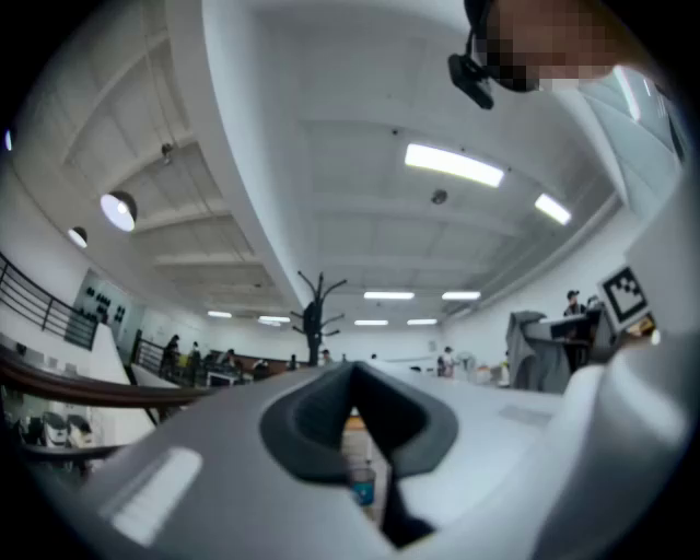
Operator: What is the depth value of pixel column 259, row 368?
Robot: Around 3.825m.
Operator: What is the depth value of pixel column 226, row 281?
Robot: Around 4.584m.
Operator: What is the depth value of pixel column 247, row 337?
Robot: Around 5.804m.
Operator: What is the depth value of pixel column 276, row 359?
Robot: Around 5.475m.
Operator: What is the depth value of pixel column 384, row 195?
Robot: Around 2.613m.
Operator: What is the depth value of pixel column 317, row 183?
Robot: Around 2.416m.
